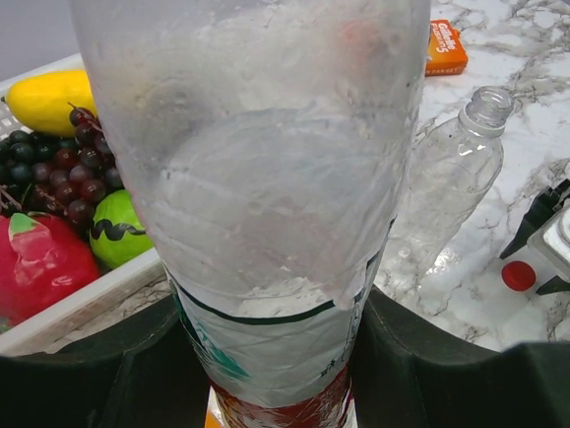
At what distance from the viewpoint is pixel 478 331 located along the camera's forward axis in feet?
1.232

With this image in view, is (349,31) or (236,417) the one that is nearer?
(349,31)

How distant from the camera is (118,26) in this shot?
0.052m

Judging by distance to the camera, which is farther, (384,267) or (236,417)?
(384,267)

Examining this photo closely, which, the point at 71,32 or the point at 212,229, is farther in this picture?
the point at 71,32

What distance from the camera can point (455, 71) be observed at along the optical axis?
56.6 centimetres

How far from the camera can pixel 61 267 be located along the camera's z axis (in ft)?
1.059

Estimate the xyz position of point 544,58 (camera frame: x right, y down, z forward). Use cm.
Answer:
(41.2, -24.6, 59.8)

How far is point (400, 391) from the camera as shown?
6.1cm

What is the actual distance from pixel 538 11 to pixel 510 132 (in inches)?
12.42

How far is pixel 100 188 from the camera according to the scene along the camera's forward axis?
14.01 inches

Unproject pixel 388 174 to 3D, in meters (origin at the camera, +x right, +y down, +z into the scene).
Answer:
(0.017, -0.007, 0.064)

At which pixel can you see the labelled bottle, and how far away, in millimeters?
(277,241), 60 millimeters

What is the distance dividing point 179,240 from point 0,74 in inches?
24.75

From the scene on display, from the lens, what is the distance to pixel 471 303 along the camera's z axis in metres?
0.391

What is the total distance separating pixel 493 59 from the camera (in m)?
0.595

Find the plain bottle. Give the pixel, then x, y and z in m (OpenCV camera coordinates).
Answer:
(452,181), at (0.124, -0.024, 0.282)

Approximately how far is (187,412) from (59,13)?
589 millimetres

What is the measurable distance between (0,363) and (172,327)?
47mm
